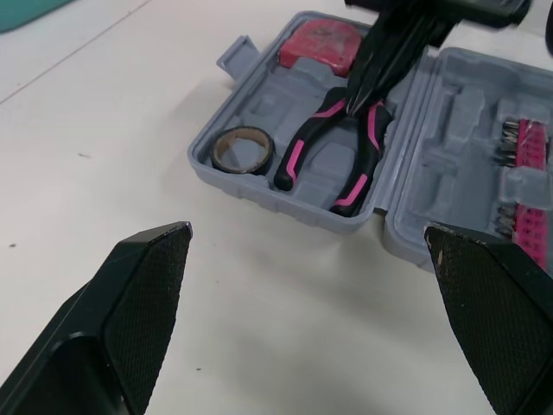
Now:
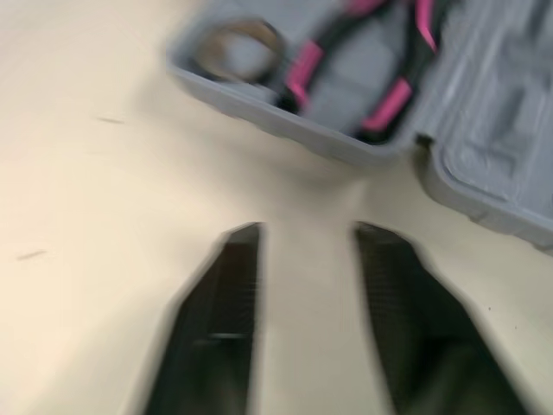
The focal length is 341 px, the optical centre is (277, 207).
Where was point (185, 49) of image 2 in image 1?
[202, 150]
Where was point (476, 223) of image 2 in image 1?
[421, 268]
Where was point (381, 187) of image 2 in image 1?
[353, 246]
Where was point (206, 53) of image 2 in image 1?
[218, 152]
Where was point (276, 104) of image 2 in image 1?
[271, 188]
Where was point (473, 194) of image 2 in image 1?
[415, 248]
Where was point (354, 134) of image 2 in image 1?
[331, 209]
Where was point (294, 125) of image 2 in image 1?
[289, 204]
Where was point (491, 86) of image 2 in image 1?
[420, 174]
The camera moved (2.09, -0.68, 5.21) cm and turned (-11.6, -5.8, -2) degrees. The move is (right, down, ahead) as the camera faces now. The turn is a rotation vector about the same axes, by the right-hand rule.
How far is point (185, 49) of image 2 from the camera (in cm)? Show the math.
In image 1: (202, 150)
Lens distortion: small
Without the rotation = (202, 150) rotated by (11.6, 5.8, 2) degrees = (238, 75)
Parallax in x = 238 − 185 = 53 px
Pixels from centre = 238 − 277 = -39 px
Depth = (focal length × move right − pixels from centre × move ahead) ÷ parallax = (341 × 2.09 − (-39) × 5.21) ÷ 53 = (712.69 − (-203.19)) ÷ 53 = 915.88 ÷ 53 = 17.3 cm
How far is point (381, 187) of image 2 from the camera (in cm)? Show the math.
In image 1: (353, 246)
Lens distortion: small
Without the rotation = (353, 246) rotated by (11.6, 5.8, 2) degrees = (390, 180)
Parallax in x = 390 − 381 = 9 px, too small to triangulate
Estimated depth ≈ 14.5 cm
